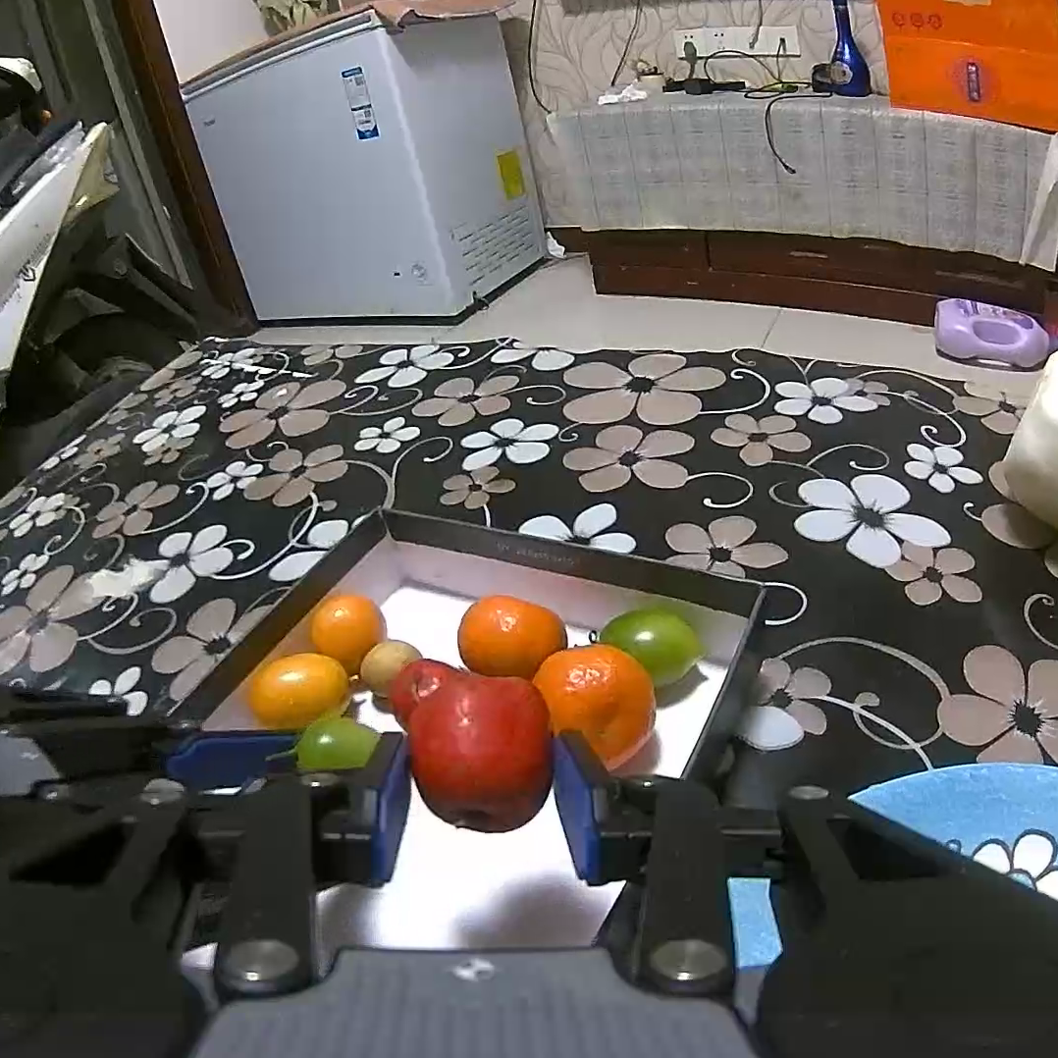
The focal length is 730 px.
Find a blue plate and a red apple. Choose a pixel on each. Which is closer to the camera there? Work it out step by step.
Blue plate: pixel (1024, 829), depth: about 16.0 cm
Red apple: pixel (484, 732), depth: about 13.6 cm
Comparison: 13.6 < 16.0
Closer: red apple
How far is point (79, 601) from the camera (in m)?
0.405
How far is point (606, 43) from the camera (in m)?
1.657
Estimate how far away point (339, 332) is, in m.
2.005
